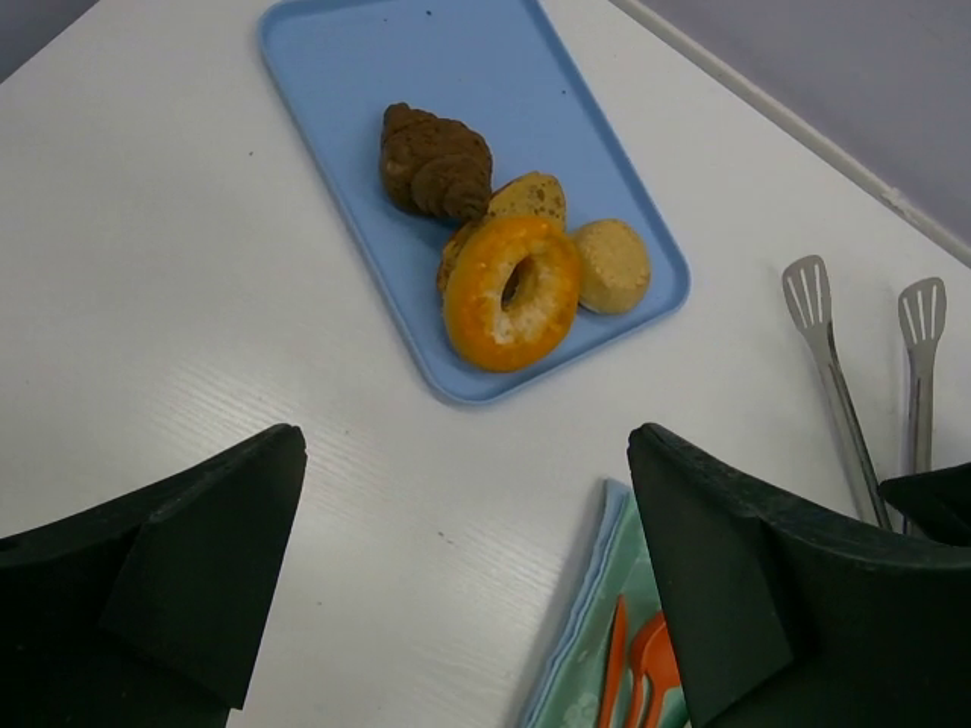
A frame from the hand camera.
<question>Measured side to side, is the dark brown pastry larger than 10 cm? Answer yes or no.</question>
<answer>no</answer>
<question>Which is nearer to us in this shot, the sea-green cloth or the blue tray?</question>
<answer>It's the sea-green cloth.</answer>
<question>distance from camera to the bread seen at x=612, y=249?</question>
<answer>The depth is 38.6 cm.</answer>
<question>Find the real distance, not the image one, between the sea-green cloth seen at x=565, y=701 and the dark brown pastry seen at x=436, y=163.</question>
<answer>My estimate is 31.7 cm.</answer>
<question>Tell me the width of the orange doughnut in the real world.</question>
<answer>Something like 8.3 cm.</answer>
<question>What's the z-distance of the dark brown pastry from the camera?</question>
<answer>It's 34.4 cm away.</answer>
